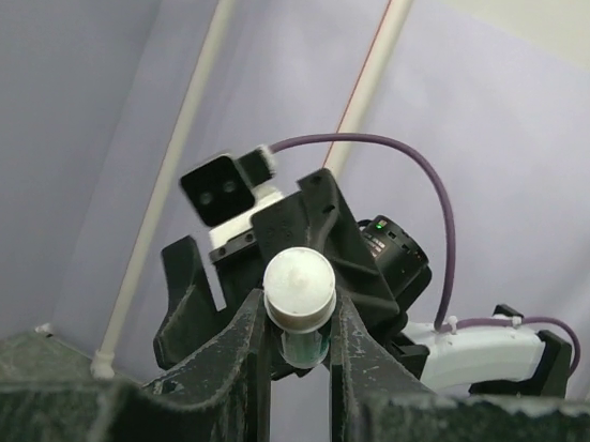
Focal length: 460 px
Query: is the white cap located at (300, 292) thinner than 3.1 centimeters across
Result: Yes
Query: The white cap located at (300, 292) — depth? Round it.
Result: It's roughly 11 centimeters from the lens.
